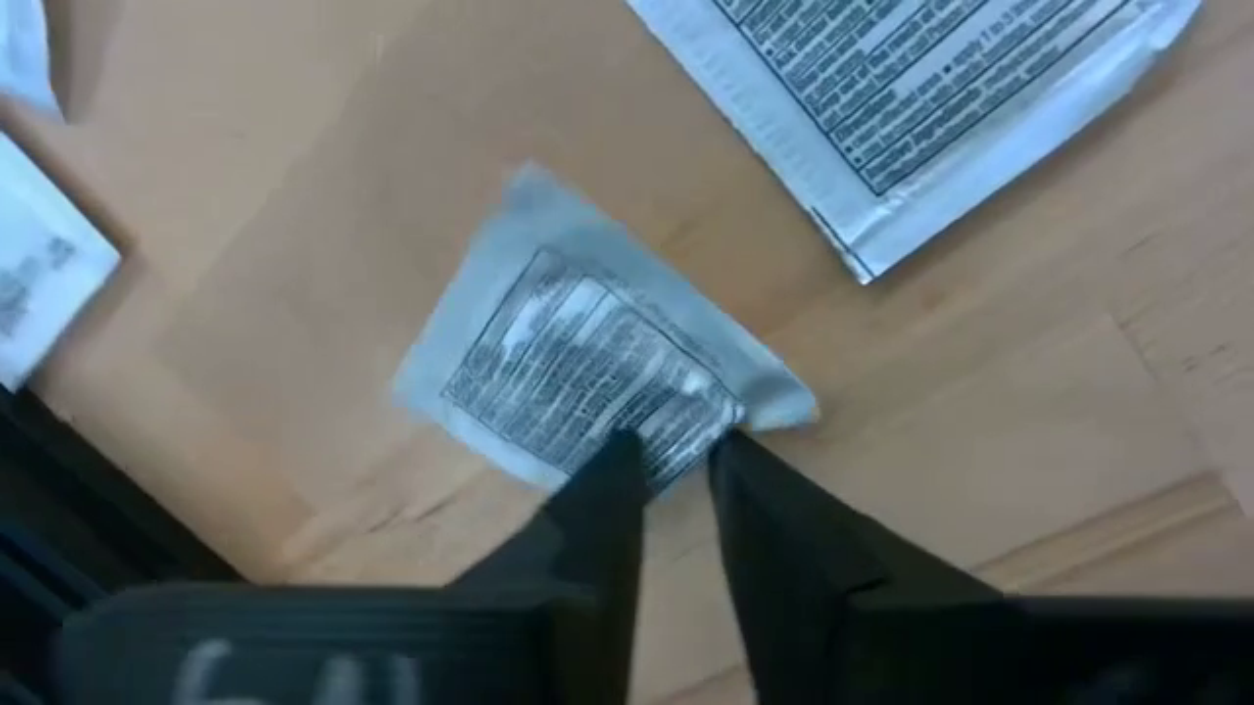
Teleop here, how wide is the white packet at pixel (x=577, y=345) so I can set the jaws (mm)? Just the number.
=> 44
